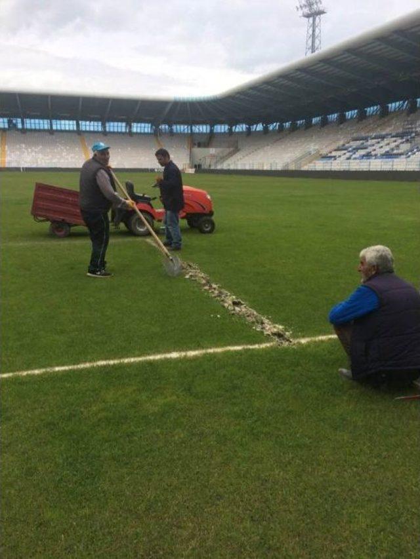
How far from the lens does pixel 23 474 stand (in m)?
2.74

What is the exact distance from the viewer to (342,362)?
13.9 feet

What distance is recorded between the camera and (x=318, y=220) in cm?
1394

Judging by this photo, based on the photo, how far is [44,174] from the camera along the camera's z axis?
49.1 m

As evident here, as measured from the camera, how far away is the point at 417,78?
145ft

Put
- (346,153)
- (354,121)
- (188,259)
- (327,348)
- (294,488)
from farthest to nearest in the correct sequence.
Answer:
(354,121), (346,153), (188,259), (327,348), (294,488)

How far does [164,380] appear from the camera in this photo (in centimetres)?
386

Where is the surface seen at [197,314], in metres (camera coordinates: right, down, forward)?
(-0.14, 0.41, 5.54)

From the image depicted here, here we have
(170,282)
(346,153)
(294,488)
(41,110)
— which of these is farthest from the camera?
(41,110)

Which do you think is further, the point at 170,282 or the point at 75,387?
the point at 170,282

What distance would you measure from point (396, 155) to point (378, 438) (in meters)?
42.3

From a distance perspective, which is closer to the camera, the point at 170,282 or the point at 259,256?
the point at 170,282

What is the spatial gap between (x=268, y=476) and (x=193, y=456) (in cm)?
47

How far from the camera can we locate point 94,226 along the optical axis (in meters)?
7.28

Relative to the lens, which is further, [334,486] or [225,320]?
[225,320]

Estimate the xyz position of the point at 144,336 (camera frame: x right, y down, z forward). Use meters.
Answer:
(-0.68, 0.59, 4.84)

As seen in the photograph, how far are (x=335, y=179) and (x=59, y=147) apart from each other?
47.5m

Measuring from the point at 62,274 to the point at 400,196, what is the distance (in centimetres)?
1857

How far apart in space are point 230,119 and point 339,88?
30.4m

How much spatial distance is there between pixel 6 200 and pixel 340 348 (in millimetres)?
18660

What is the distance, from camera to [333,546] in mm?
2260

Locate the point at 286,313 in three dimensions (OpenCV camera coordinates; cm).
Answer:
(90, 40, 553)

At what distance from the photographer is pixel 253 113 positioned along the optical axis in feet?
230
